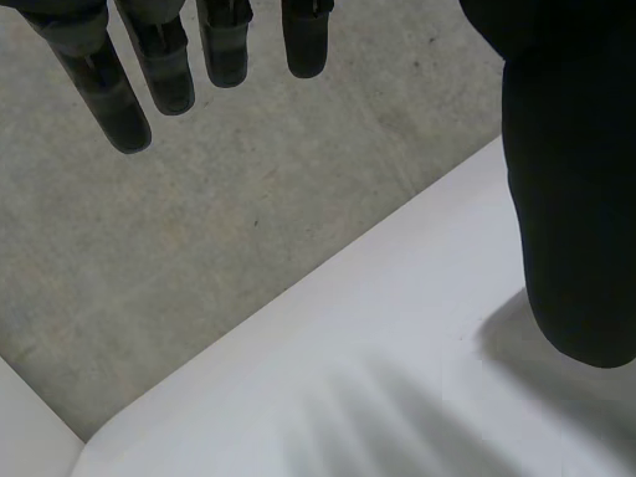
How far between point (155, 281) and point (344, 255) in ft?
0.823

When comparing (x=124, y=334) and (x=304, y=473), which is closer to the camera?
(x=304, y=473)

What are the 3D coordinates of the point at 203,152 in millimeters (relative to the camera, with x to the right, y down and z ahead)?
(-148, -110, 635)

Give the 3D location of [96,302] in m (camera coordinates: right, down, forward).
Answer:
(-0.287, 0.083, 0.628)

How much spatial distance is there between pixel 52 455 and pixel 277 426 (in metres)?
0.352

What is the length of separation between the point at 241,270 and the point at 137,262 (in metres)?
0.134

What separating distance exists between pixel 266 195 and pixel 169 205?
12.6 centimetres

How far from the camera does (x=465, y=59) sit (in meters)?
0.696

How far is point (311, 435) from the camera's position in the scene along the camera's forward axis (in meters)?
0.328

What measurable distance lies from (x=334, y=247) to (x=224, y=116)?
22.8cm

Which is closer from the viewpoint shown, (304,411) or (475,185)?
(304,411)

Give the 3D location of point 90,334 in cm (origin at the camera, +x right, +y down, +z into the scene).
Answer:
(-29.7, 12.6, 63.1)

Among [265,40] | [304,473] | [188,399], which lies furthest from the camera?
[265,40]

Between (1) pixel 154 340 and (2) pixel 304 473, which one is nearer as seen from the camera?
(2) pixel 304 473

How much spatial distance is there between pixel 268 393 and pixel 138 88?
1.346 ft

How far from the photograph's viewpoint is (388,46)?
0.671 metres

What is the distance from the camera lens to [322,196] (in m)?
0.674

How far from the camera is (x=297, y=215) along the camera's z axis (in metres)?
0.670

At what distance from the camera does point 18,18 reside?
22.70 inches

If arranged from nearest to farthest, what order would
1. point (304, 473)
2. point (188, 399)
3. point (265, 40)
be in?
point (304, 473) < point (188, 399) < point (265, 40)

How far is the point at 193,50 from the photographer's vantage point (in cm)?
61.8

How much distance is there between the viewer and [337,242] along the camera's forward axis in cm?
68.4

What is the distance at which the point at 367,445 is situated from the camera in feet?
0.936
